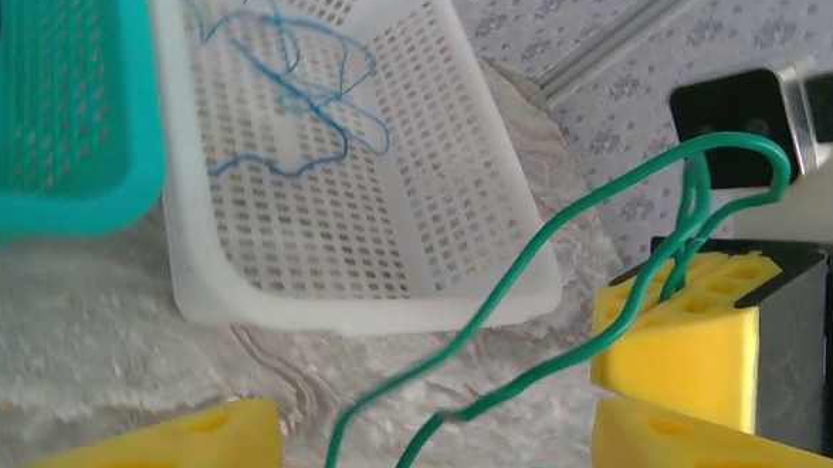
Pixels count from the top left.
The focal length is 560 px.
**If the teal basket at <63, 92> were knocked straight sideways toward the farther of the photo's left and right edges, which edge would it head for, right or left? Format: JSON**
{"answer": "right"}

**If this photo were printed across a two-page spread, which page would the teal basket at <63, 92> be on, right or left? Format: JSON**
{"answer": "left"}

